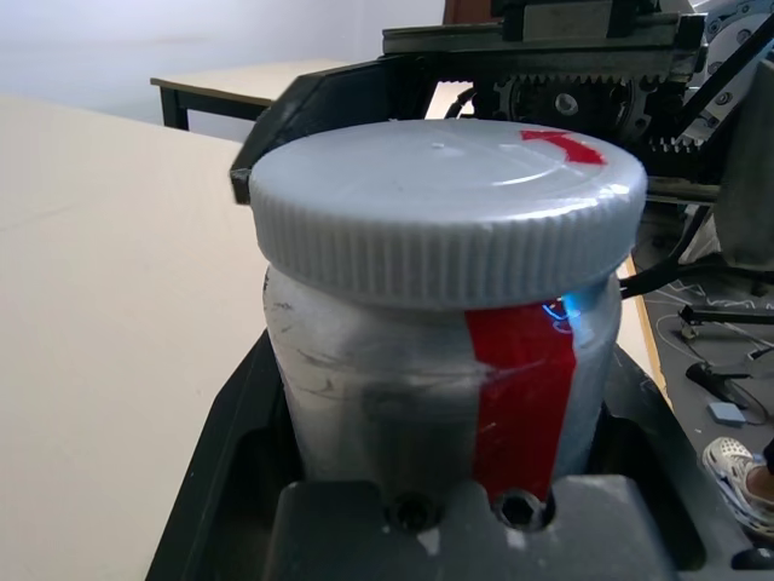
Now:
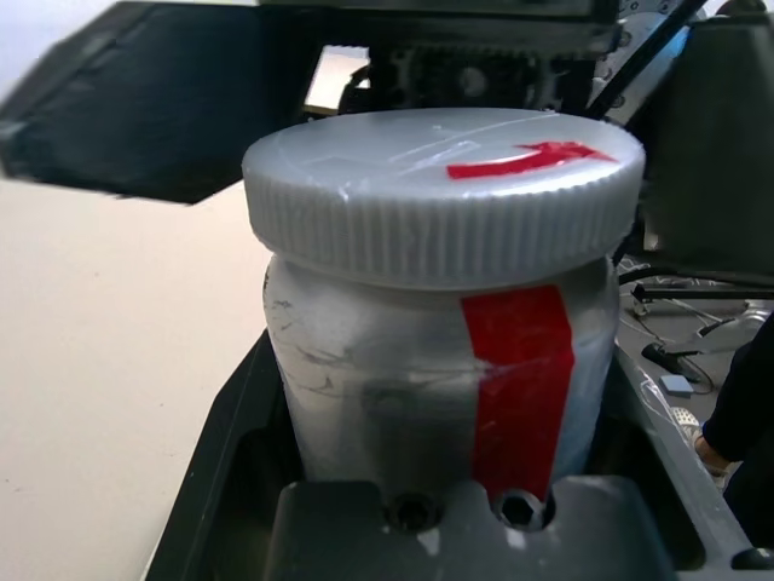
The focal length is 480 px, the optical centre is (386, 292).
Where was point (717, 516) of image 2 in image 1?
on the gripper
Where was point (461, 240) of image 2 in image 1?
moved
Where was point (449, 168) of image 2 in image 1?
moved
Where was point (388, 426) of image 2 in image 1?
on the gripper
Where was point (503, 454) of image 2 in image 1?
on the gripper
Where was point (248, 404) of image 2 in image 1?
on the gripper
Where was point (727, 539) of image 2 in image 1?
on the gripper
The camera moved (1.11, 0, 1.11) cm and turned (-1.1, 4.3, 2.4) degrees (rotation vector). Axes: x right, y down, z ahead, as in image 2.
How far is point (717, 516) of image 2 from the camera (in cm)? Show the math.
In image 1: it moves with the camera, so can't triangulate
Depth by eye ~ 6.3 cm
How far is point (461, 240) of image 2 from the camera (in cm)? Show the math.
In image 1: it moved, so can't triangulate
Depth by eye ~ 6.1 cm
